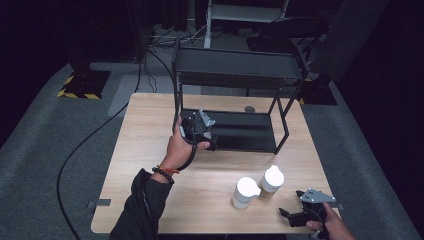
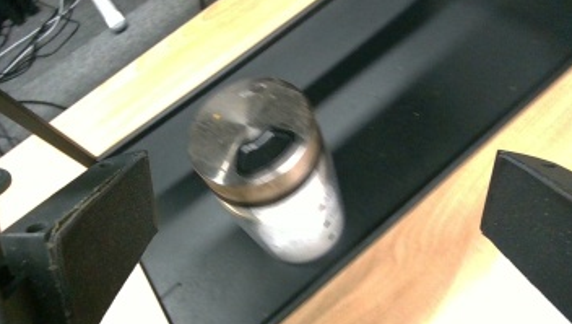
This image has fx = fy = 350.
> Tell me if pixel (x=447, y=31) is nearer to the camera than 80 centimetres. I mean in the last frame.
yes
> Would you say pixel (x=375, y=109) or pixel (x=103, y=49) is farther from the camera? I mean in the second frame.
pixel (x=103, y=49)
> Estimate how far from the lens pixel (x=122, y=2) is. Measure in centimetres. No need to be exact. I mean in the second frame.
196 centimetres
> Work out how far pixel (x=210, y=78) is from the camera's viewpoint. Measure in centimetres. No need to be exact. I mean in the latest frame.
40 centimetres
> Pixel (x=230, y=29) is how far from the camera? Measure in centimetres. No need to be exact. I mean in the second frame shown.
44 centimetres
